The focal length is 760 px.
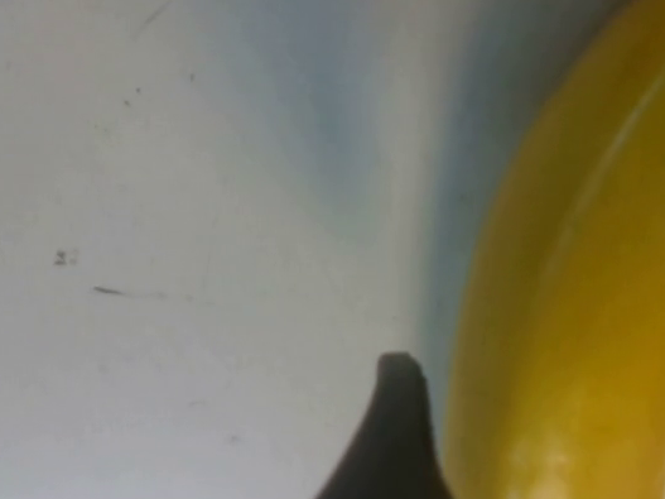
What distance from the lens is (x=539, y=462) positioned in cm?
12.1

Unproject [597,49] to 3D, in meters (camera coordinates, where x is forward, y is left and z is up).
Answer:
(0.125, -0.043, 0.032)

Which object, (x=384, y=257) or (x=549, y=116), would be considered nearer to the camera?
(x=549, y=116)

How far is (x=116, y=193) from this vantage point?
151 millimetres

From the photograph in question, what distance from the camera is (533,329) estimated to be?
11.9 centimetres

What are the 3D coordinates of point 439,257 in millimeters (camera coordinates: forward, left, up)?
(150, -21, -2)

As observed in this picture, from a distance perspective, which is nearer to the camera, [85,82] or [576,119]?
[576,119]

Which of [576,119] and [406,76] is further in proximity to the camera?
[406,76]

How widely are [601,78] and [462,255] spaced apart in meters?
0.044

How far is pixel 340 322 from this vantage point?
15.4 cm

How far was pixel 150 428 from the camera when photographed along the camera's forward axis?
16.1 centimetres

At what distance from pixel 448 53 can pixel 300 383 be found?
2.81 inches

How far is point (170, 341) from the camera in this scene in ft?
0.513

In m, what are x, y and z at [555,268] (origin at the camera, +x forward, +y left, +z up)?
(0.117, -0.034, -0.003)

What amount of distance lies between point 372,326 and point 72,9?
0.275 feet

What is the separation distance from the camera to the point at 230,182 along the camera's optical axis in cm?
14.9

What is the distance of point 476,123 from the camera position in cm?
14.4

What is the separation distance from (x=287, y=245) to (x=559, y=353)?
5.7 cm

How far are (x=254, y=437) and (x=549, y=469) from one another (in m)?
0.064

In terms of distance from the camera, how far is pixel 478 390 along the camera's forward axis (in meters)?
0.124

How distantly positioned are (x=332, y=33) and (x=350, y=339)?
60 mm
